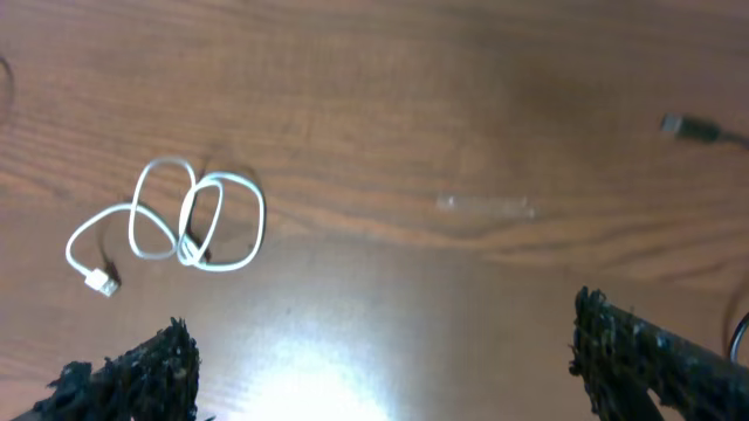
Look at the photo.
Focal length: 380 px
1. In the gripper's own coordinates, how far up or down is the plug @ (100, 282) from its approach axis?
0.140 meters down.
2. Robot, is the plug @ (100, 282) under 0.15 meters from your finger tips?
No.
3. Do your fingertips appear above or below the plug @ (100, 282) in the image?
Below.
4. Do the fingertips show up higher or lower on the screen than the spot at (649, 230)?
Lower.
